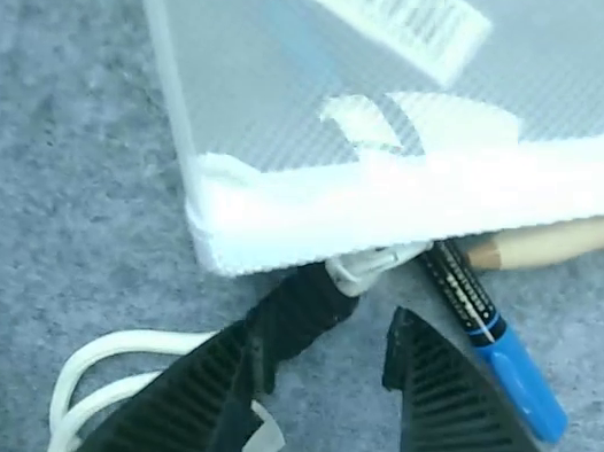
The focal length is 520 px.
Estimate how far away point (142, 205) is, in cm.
13.4
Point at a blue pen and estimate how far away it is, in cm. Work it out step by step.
Position in the image: (495, 340)
Opposite edges: (478, 354), (513, 330)
Size in the image = sqrt((513 - 478)^2 + (354 - 330)^2) = 42 px
Real size ≈ 1.1 cm
Distance from the camera = focal length * real size / size in the image = 520 * 1.1 / 42 = 13.6 cm
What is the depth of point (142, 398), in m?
0.093
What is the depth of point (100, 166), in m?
0.130
